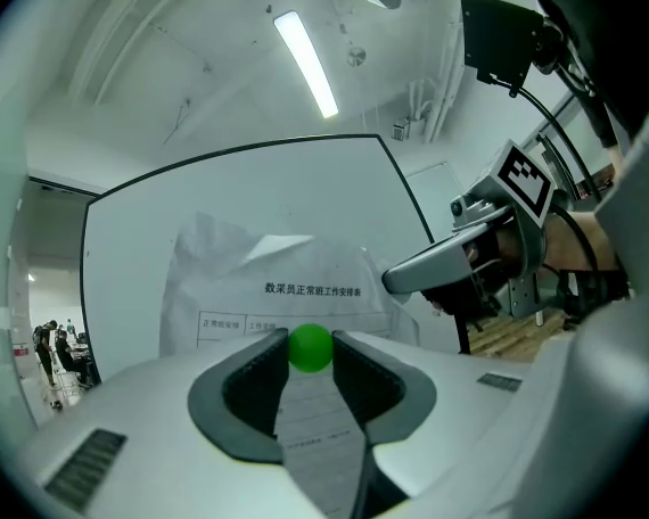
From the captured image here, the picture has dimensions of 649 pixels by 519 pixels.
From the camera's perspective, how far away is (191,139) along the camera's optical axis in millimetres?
1731

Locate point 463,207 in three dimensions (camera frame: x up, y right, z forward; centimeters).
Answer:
(5.4, 15.3, 15.6)

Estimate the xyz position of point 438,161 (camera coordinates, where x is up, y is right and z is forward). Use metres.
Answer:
(1.749, 2.122, 2.561)

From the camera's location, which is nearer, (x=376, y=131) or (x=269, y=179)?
(x=269, y=179)

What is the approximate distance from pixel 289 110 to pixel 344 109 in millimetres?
822

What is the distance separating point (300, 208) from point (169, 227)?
36.1cm

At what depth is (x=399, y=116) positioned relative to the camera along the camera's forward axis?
2350 millimetres

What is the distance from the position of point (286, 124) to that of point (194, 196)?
268.0cm

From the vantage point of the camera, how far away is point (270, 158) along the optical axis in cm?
45.4

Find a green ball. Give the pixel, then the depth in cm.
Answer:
[312, 347], 10.4 cm

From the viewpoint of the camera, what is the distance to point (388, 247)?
48.4 centimetres

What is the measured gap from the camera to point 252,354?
2.64 inches

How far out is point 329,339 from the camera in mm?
106

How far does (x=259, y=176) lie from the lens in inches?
17.10

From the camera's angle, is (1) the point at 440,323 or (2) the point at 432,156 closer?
(1) the point at 440,323

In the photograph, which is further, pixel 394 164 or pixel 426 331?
pixel 394 164

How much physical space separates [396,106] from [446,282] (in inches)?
133.35

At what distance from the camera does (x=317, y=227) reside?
44.3cm
